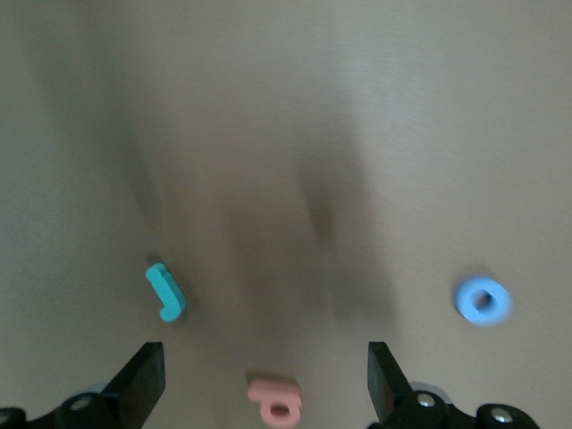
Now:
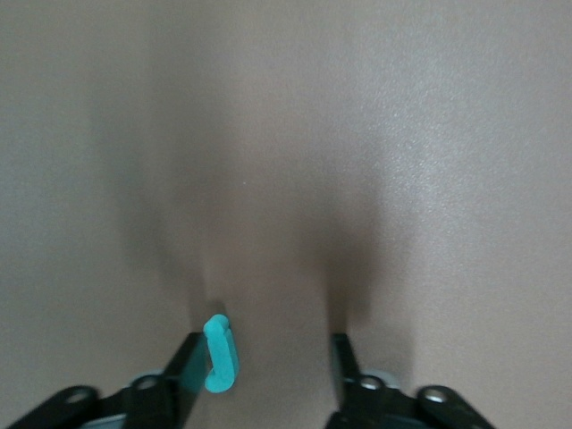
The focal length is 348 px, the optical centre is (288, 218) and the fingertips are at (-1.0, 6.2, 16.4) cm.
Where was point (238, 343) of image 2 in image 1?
[178, 280]
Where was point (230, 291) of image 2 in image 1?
[162, 242]
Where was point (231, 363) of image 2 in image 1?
[175, 297]
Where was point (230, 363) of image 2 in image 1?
[174, 297]
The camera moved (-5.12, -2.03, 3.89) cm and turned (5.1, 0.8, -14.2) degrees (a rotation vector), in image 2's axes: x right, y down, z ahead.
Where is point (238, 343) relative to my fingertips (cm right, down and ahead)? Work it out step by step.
Same point in image 1: (178, 280)
Lens distortion: small
Corrected for the turn = (178, 280) rotated by (-5.1, -0.8, 14.2) degrees = (155, 282)
Disparity in x = 155 - 238 = -83 px
Pixels from centre = 155 - 288 = -133 px
Depth = (focal length * move right - pixels from centre * move ahead) / disparity = (348 * (-5.12) - (-133) * 3.89) / (-83) = (-1781.76 - (-517.37)) / (-83) = -1264.39 / (-83) = 15.2 cm
Right of the camera = (x - centre x) * depth / focal length = (238 - 288) * 15.2 / 348 = -2.2 cm
Down from the camera = (y - centre y) * depth / focal length = (343 - 218) * 15.2 / 348 = 5.5 cm
Offset = (right, down, depth) - fingertips = (-2.2, 5.5, 15.2) - (-1.0, 6.2, 16.4) = (-1.2, -0.7, -1.2) cm
Is that point where the fingertips would close? yes
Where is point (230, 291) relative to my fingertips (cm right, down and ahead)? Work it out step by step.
Same point in image 1: (162, 242)
Lens distortion: small
Corrected for the turn = (162, 242) rotated by (-5.1, -0.8, 14.2) degrees = (150, 241)
Disparity in x = 150 - 230 = -80 px
Pixels from centre = 150 - 288 = -138 px
Depth = (focal length * move right - pixels from centre * move ahead) / disparity = (348 * (-5.12) - (-138) * 3.89) / (-80) = (-1781.76 - (-536.82)) / (-80) = -1244.94 / (-80) = 15.6 cm
Right of the camera = (x - centre x) * depth / focal length = (230 - 288) * 15.6 / 348 = -2.6 cm
Down from the camera = (y - centre y) * depth / focal length = (291 - 218) * 15.6 / 348 = 3.3 cm
Offset = (right, down, depth) - fingertips = (-2.6, 3.3, 15.6) - (-1.0, 6.2, 16.4) = (-1.6, -2.9, -0.8) cm
Is that point where the fingertips would close? no
